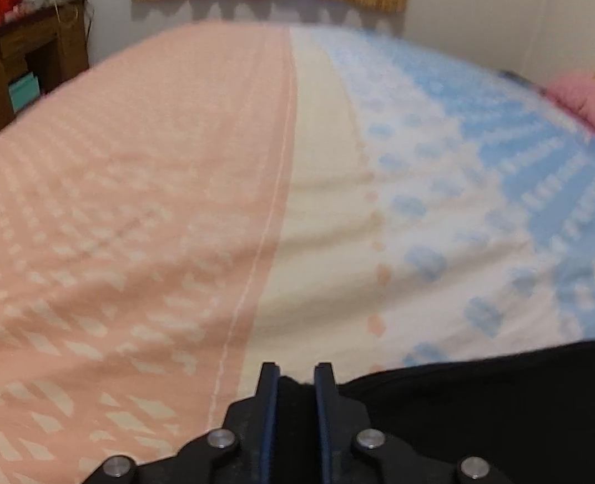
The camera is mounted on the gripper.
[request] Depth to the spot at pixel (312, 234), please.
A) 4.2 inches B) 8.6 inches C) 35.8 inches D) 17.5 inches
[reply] B
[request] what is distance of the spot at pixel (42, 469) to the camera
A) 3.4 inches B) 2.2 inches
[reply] A
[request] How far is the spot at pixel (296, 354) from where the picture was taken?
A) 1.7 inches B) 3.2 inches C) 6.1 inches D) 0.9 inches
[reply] C
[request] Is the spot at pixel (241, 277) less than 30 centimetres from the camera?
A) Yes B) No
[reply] A
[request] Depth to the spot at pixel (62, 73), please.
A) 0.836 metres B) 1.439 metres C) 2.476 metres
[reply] B
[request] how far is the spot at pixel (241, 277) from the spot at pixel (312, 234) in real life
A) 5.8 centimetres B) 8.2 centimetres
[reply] A
